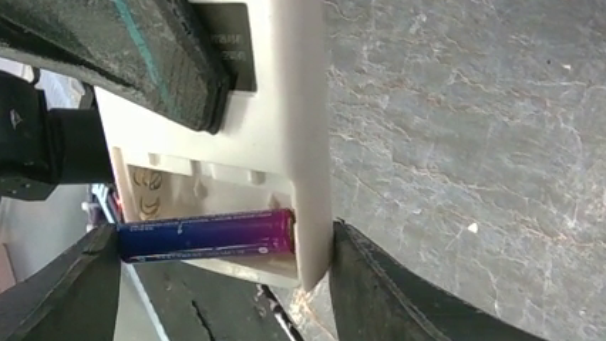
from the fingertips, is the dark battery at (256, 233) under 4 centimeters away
Yes
